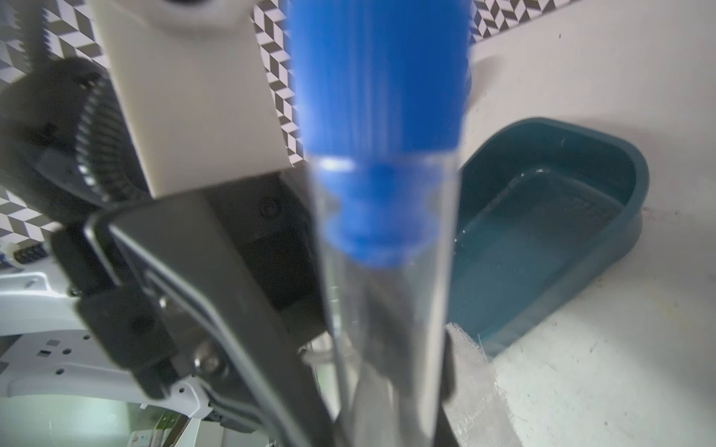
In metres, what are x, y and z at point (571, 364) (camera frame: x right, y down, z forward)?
(0.152, 0.094, 0.190)

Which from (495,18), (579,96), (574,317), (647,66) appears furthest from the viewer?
(495,18)

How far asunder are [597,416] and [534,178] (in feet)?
0.703

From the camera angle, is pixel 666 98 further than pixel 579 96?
No

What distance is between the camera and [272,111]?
0.307ft

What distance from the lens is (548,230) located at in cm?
25.0

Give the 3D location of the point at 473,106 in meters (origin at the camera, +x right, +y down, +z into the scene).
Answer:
(0.183, -0.212, 0.452)

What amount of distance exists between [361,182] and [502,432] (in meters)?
0.242

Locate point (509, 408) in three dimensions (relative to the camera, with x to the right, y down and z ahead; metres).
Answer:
(0.113, 0.135, 0.207)

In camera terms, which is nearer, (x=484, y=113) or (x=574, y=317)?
(x=574, y=317)

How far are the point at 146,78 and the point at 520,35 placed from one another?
582 mm

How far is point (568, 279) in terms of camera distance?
0.181m

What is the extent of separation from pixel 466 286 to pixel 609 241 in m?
0.140

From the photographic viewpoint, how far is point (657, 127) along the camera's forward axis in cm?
22.3

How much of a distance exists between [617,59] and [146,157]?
1.445 ft

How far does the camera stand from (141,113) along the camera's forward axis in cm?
7.2

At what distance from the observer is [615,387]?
0.169 m

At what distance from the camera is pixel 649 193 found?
20.4 centimetres

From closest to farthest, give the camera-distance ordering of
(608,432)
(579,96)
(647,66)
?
(608,432)
(647,66)
(579,96)

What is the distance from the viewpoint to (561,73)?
336 mm

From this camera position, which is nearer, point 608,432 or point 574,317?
point 608,432

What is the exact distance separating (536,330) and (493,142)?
188mm

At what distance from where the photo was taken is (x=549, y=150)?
25.8cm
